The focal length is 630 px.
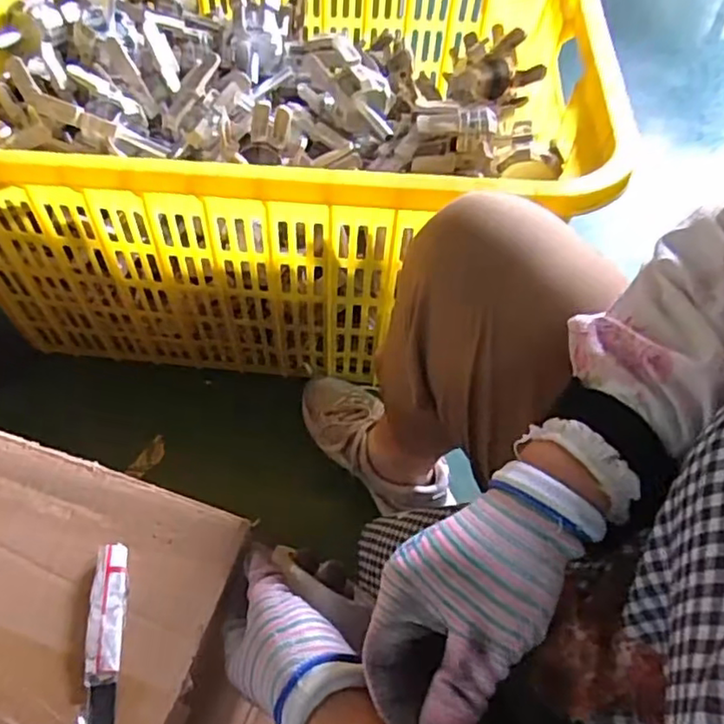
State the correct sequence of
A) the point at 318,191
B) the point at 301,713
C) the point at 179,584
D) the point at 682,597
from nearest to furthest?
the point at 682,597, the point at 301,713, the point at 179,584, the point at 318,191

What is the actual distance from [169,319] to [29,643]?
485mm

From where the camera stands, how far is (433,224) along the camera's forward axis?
44.0 cm

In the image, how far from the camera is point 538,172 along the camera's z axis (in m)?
0.650

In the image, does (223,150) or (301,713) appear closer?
(301,713)

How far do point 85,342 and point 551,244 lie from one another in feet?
2.220

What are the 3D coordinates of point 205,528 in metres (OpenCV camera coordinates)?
(-0.112, 0.117, 0.424)

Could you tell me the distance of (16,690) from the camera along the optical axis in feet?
1.178

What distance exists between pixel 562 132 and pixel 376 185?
27.3 cm

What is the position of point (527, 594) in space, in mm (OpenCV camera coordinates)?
(74, 109, 302)

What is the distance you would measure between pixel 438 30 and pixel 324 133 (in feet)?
1.070

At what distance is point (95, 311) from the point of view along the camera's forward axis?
79.9cm

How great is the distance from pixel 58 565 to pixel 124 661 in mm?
86

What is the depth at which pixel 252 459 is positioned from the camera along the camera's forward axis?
1039 millimetres

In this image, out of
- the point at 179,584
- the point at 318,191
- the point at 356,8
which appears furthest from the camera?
the point at 356,8

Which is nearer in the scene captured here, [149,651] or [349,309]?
[149,651]

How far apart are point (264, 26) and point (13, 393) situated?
63.8cm

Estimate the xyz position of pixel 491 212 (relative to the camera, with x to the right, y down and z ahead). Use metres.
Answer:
(0.082, -0.100, 0.441)

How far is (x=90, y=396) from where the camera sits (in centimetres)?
95.3

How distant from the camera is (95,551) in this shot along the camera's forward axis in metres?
0.412

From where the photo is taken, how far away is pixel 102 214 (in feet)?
2.161

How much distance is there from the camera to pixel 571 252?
43.1cm

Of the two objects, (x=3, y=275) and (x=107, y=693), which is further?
(x=3, y=275)
